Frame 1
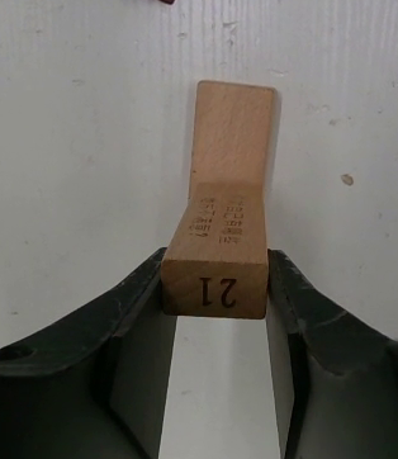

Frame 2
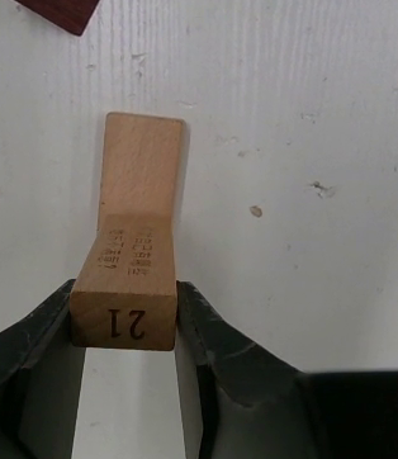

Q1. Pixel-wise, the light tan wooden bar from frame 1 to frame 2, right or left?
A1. left

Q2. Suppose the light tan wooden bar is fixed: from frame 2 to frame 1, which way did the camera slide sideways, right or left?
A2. left

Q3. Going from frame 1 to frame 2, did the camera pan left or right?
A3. right

